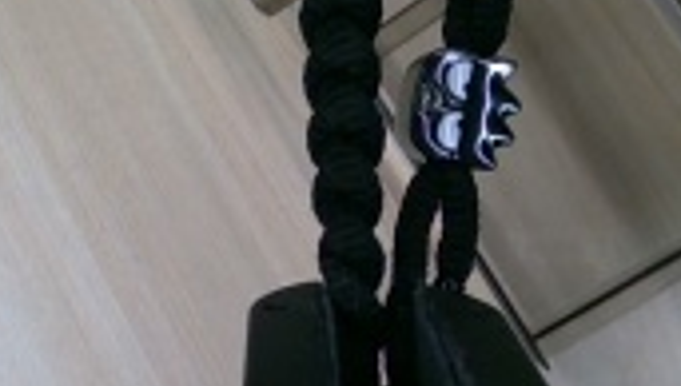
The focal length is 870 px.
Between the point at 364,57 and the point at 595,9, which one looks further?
the point at 595,9

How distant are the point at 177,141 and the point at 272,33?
0.120 feet

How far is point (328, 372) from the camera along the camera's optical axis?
0.079 m

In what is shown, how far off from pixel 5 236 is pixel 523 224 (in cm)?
12.8

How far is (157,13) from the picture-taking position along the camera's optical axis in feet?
0.743

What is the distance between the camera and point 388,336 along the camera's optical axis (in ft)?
0.307

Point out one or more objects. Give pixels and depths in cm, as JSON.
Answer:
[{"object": "silver bead", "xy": [463, 109], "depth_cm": 9.3}]

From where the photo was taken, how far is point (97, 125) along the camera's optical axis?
0.720 feet

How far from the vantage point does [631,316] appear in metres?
0.210

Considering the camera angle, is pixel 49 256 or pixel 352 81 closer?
pixel 352 81

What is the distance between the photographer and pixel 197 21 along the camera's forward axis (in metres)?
0.226

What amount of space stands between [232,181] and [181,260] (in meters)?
0.024

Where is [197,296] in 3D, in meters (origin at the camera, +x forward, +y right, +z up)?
(0.209, -0.035, -0.026)

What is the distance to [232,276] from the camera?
0.691 feet

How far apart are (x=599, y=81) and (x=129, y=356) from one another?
0.439 ft

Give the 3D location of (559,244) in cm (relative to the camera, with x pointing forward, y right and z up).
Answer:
(21.3, 5.3, -1.3)

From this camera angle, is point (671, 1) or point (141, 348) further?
point (671, 1)

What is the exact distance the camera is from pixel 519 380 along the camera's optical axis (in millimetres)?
78
